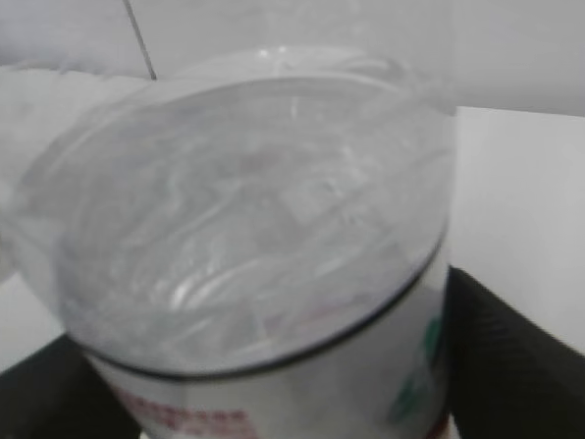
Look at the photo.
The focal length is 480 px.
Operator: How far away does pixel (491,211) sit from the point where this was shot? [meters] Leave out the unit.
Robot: 0.243
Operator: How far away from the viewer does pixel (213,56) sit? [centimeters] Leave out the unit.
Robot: 42.5
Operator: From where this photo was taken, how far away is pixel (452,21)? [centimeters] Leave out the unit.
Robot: 30.6
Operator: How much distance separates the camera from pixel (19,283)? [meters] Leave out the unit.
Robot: 0.276
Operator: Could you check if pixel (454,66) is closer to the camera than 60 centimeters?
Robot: Yes.
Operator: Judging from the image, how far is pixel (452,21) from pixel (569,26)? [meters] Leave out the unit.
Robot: 0.068
